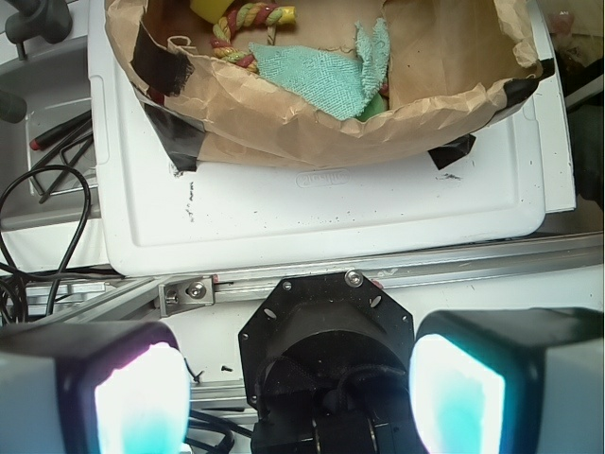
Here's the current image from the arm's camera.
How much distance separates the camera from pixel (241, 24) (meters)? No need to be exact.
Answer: 0.27 meters
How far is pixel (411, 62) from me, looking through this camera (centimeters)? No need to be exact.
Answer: 27 centimeters
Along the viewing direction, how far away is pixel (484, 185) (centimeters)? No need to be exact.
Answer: 27 centimeters
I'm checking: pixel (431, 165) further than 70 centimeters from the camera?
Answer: no
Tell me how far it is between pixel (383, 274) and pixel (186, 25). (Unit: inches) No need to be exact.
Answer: 11 inches
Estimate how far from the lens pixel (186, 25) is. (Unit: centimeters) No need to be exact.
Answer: 27 centimeters
